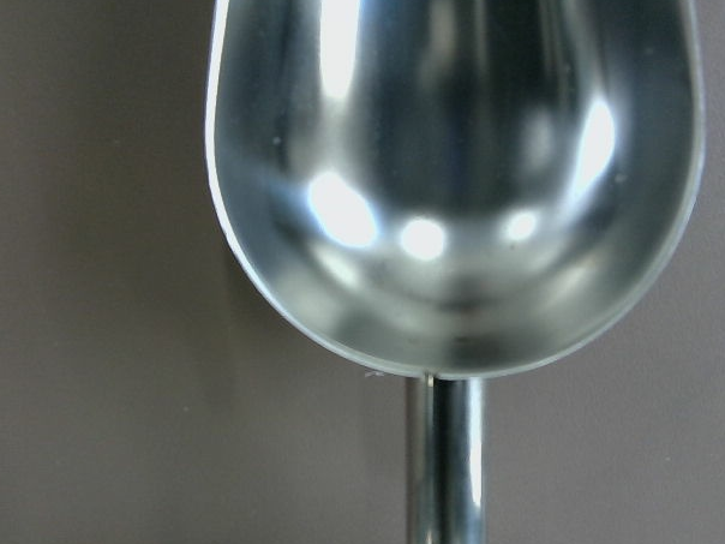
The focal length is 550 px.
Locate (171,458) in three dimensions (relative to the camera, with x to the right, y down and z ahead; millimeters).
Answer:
(-61, 59, 176)

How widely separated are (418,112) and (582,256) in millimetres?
55

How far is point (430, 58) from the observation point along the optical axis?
0.136 meters

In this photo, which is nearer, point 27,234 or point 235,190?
point 235,190

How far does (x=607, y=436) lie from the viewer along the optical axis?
17.3 centimetres

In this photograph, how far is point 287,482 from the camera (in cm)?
17.8

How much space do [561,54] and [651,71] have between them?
22mm

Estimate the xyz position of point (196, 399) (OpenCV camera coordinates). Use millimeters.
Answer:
(-51, 39, 171)

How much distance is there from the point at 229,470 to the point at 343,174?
10.3 cm

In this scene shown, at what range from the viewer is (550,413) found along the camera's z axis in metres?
0.171

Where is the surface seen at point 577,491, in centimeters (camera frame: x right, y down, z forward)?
(6.9, 7.1, 17.8)

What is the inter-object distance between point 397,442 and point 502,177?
88 mm

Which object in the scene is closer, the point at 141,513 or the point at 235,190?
the point at 235,190

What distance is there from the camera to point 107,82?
5.74 inches

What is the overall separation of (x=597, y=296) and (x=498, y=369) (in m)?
0.033

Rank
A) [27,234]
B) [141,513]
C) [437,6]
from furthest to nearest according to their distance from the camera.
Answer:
[141,513] → [27,234] → [437,6]

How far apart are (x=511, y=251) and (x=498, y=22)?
0.182 ft

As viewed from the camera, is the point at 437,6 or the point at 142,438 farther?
the point at 142,438

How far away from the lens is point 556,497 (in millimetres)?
179

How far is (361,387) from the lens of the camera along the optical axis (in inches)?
6.66

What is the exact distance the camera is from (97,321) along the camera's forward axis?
0.539 ft

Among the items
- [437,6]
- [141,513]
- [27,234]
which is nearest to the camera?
[437,6]

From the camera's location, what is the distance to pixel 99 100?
147 millimetres
